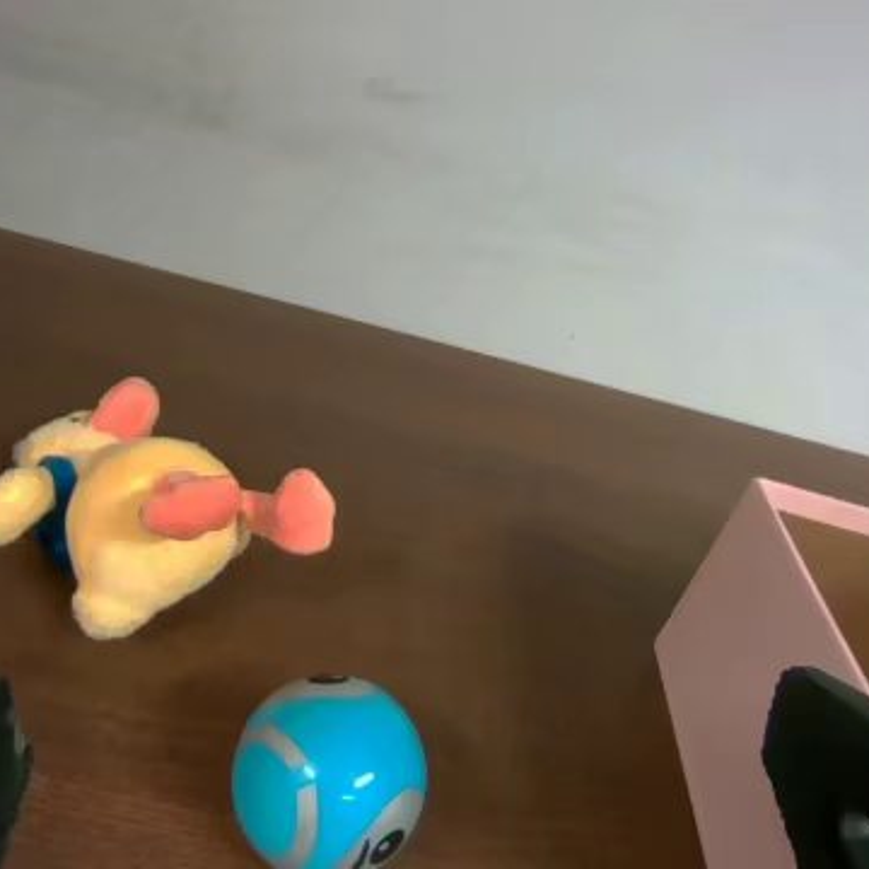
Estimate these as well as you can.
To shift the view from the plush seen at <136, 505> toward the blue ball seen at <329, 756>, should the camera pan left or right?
right
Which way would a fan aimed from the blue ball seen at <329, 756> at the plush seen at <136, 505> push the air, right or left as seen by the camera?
left
